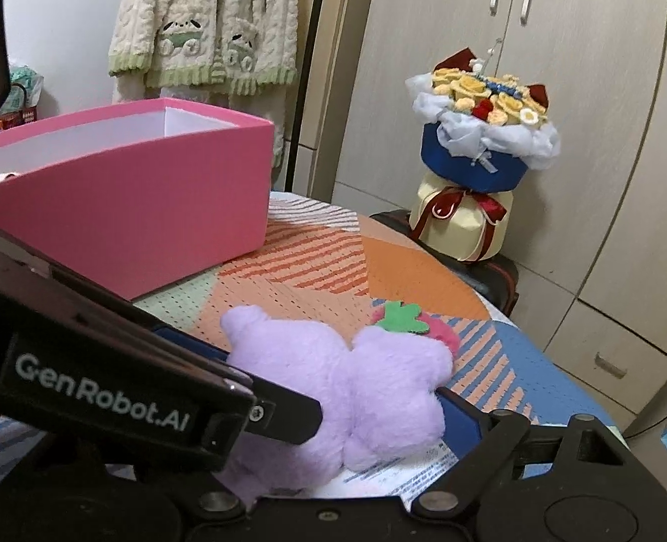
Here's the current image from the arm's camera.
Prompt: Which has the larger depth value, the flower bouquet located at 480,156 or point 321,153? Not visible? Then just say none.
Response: point 321,153

